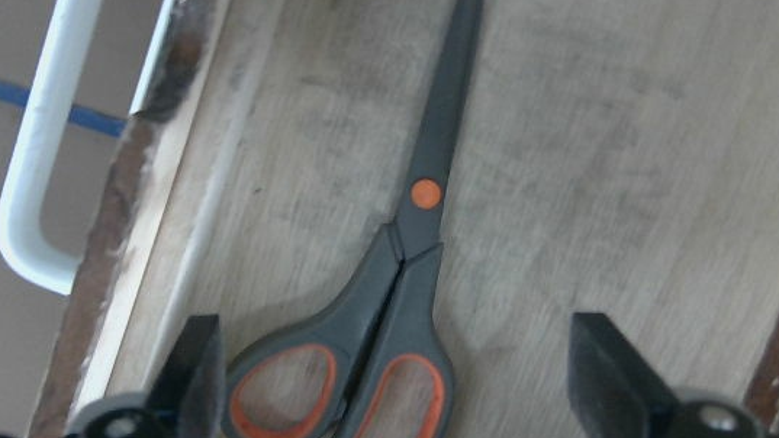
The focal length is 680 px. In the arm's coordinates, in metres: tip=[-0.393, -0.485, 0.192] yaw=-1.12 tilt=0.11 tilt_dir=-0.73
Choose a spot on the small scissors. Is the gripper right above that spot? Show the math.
Small scissors: at (376, 327)
Where the gripper would land: (363, 242)
Offset right in the picture ~ 0.003 m
Offset up in the picture ~ -0.028 m
Picture right, in the arm's axes = (cos(yaw), sin(yaw)) = (cos(-1.12), sin(-1.12)) = (0.436, -0.900)
Picture up, in the arm's axes = (-sin(yaw), cos(yaw)) = (0.900, 0.436)
Move = offset right * picture right + offset up * picture up = 0.003 * (0.436, -0.900) + (-0.028) * (0.900, 0.436) = (-0.024, -0.015) m
Goal = tip + move = (-0.393, -0.485) + (-0.024, -0.015) = (-0.417, -0.500) m
Length of the move = sqrt((-0.024)**2 + (-0.015)**2) = 0.028 m
Lined up (within 0.02 m)? 0.028 >= 0.02, so no
